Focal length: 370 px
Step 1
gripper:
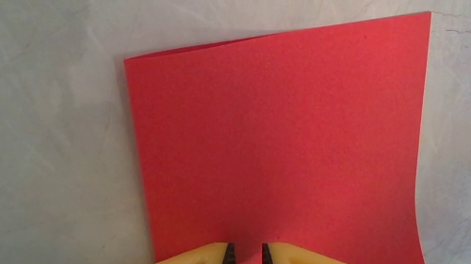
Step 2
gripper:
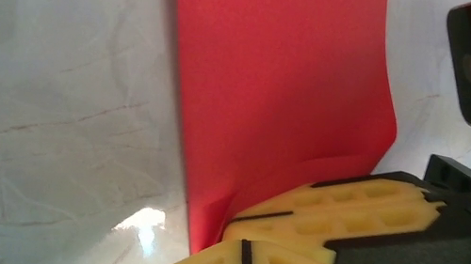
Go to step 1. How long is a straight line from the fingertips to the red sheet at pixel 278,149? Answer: Approximately 29 mm
